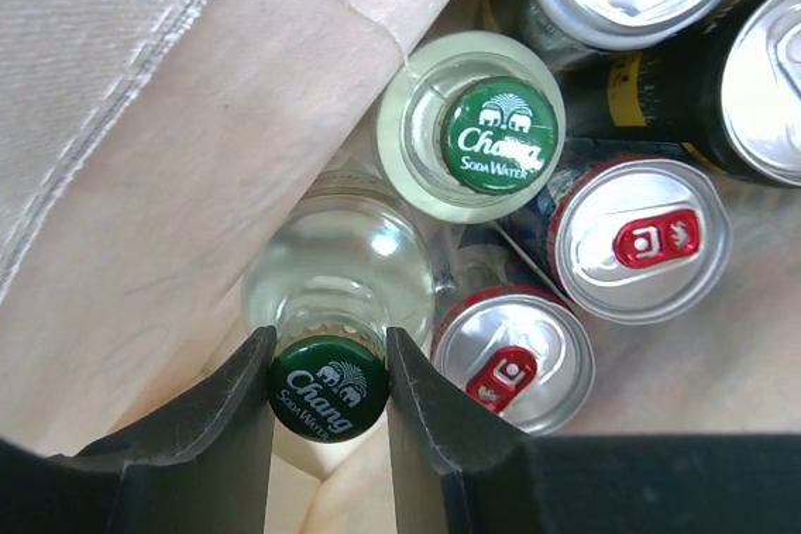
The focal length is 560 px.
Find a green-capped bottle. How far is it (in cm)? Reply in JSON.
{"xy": [470, 126], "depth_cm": 12.5}
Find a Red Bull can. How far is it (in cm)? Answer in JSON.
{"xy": [626, 228], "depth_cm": 16.4}
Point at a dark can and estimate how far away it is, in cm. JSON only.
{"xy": [711, 93], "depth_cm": 14.4}
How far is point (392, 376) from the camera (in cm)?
11.5
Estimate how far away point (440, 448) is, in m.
0.070
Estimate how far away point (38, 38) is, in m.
0.061
